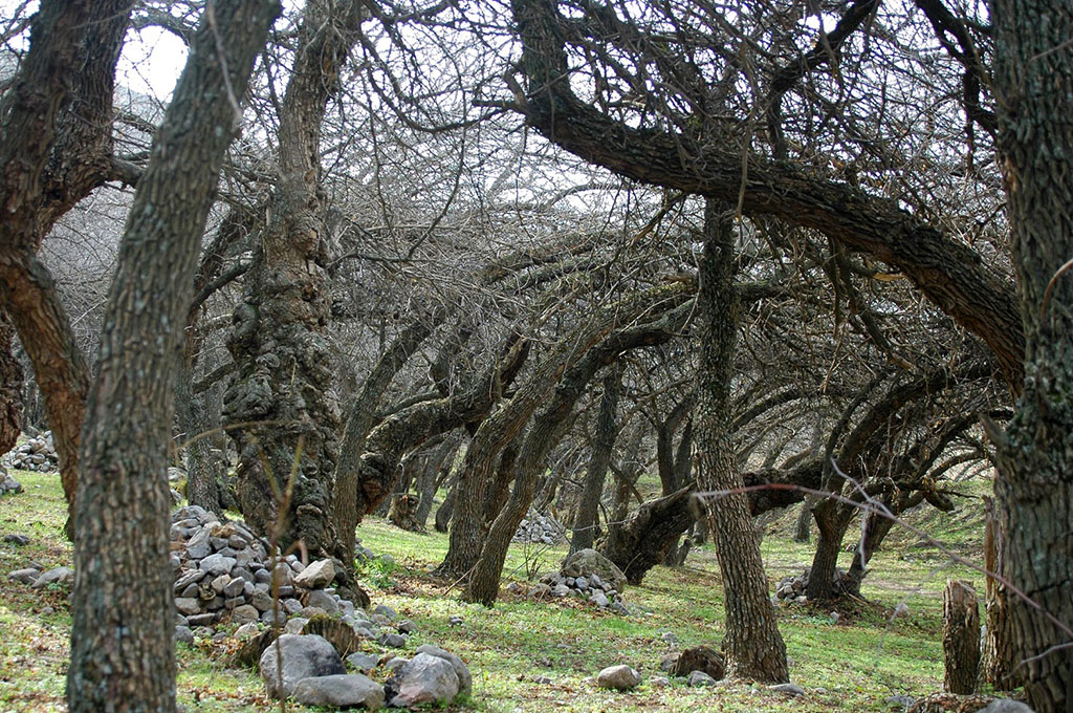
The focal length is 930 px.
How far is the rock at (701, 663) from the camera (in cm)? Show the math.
Edge pixels: (672, 668), (725, 673)
Physical size ≈ 37.2 cm
Size in pixels = sqrt((725 - 672)^2 + (673 - 668)^2) = 53 px
Depth = focal length * physical size / size in pixels = 930 * 37.2 / 53 = 652.8 cm
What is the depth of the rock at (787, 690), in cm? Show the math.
Edge pixels: (768, 686), (805, 694)
Physical size ≈ 24.5 cm
Size in pixels = sqrt((805 - 768)^2 + (694 - 686)^2) = 38 px
Depth = focal length * physical size / size in pixels = 930 * 24.5 / 38 = 599.6 cm
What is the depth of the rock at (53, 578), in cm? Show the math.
Edge pixels: (32, 583), (73, 575)
Physical size ≈ 31.0 cm
Size in pixels = sqrt((73 - 32)^2 + (583 - 575)^2) = 42 px
Depth = focal length * physical size / size in pixels = 930 * 31.0 / 42 = 686.4 cm
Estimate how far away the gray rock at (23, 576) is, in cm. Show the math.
Edge pixels: (7, 576), (39, 576)
Physical size ≈ 24.4 cm
Size in pixels = 39 - 7 = 32 px
Depth = focal length * physical size / size in pixels = 930 * 24.4 / 32 = 709.1 cm
